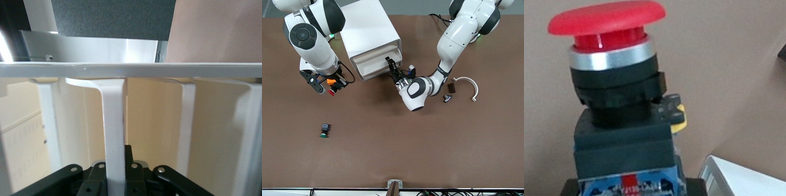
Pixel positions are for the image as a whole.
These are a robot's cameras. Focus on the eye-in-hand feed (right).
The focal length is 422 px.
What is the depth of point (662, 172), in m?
0.139
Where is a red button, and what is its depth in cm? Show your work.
Pixel: (609, 18)
Edge pixels: (552, 34), (657, 20)
Size in the image = sqrt((657 - 552)^2 + (34 - 20)^2) = 106 px
Real size: about 3.5 cm
Depth = focal length * real size / size in the image = 422 * 3.5 / 106 = 13.9 cm
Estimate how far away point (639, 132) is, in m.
0.137
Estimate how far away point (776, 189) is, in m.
0.457
